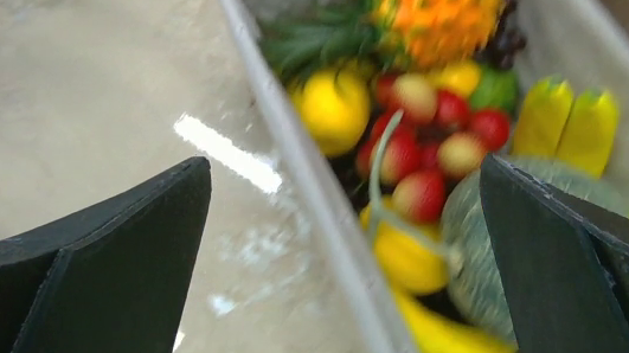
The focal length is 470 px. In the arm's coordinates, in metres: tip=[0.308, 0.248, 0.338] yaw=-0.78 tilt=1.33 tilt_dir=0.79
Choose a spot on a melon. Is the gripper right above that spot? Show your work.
Melon: pixel (476, 293)
Spot straight below the gripper: (340, 243)
Error right in the picture ≈ 0.078 m
Error up in the picture ≈ -0.027 m
Picture right, in the arm's axes = (cos(yaw), sin(yaw)) = (cos(-0.78), sin(-0.78)) = (0.711, -0.703)
Picture up, in the arm's axes = (-sin(yaw), cos(yaw)) = (0.703, 0.711)
Move = error right · picture right + error up · picture up = 0.078 · (0.711, -0.703) + (-0.027) · (0.703, 0.711) = (0.036, -0.074) m
Target = tip + move = (0.308, 0.248) + (0.036, -0.074) = (0.344, 0.174) m
Distance to move = √(0.036² + (-0.074)²) = 0.082 m
Lined up (within 0.02 m)? 0.082 ≥ 0.02, so no
